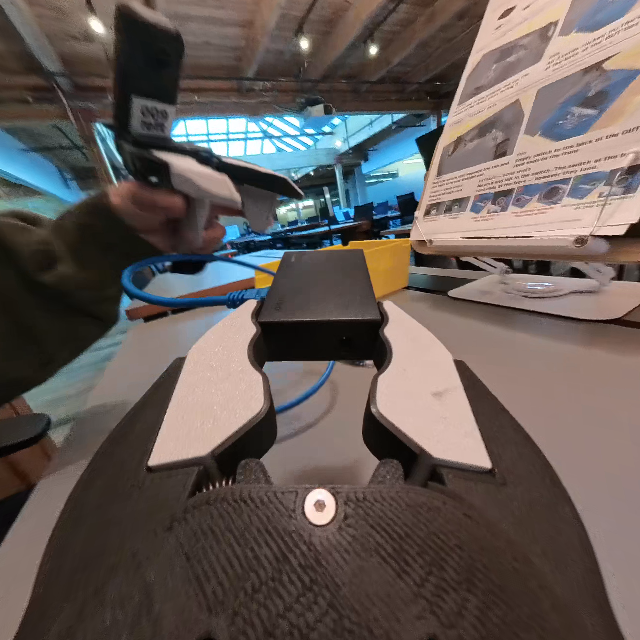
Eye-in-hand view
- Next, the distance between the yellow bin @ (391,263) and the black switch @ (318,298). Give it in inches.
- 18 in
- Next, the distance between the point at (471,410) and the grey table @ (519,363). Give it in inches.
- 10 in
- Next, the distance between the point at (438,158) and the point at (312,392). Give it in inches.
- 18 in
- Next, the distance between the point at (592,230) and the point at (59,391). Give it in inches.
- 123 in
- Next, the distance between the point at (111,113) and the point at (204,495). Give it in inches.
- 230 in
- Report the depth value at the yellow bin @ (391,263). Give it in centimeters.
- 55 cm
